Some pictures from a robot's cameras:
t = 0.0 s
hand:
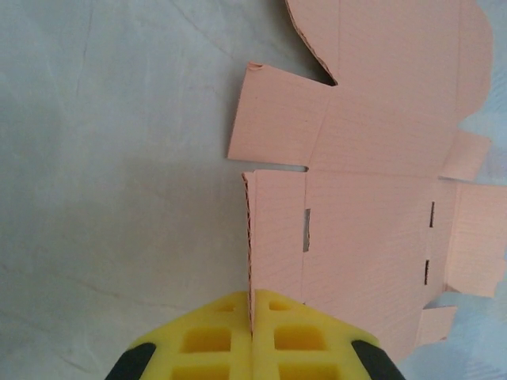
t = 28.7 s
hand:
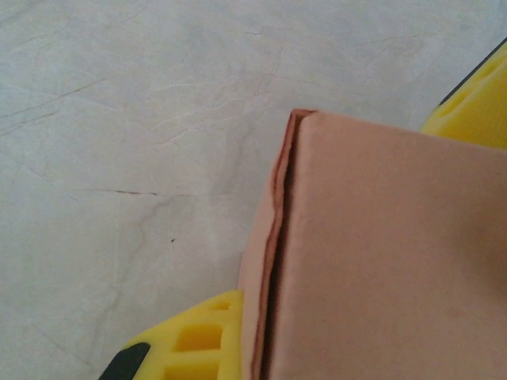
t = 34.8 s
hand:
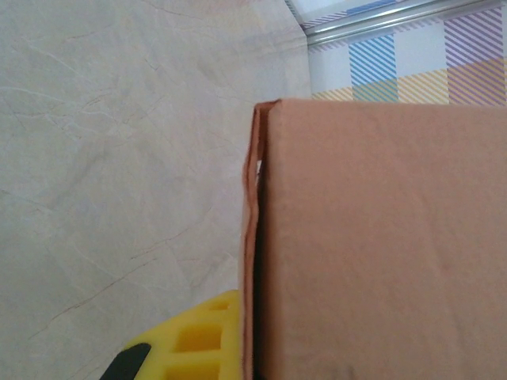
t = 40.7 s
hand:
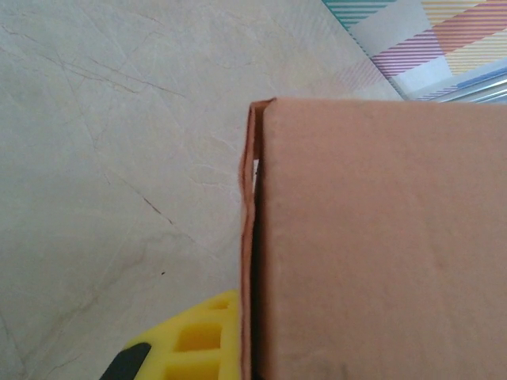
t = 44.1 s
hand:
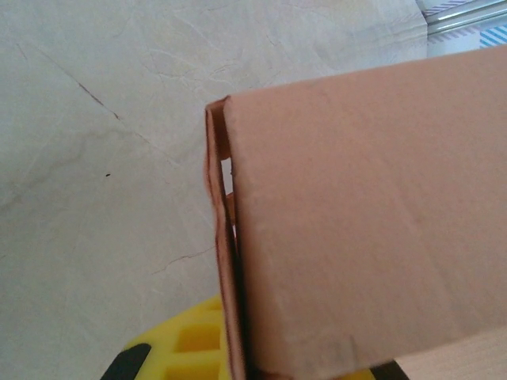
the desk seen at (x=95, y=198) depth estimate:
4.4 inches.
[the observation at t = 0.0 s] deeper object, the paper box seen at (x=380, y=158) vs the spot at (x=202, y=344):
The paper box seen at (x=380, y=158).
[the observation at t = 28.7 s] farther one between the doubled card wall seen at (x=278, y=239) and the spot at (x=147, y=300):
The spot at (x=147, y=300).
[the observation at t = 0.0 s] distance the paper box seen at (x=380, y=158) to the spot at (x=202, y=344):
5.8 inches.
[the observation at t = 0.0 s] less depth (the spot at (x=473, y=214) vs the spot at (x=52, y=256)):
The spot at (x=52, y=256).
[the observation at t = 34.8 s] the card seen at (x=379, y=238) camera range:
2.1 inches.
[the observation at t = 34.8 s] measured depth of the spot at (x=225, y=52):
11.1 inches.
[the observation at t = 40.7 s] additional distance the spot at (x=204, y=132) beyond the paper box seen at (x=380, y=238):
4.5 inches.
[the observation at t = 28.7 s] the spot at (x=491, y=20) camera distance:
9.9 inches.
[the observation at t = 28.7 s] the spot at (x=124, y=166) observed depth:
5.5 inches.
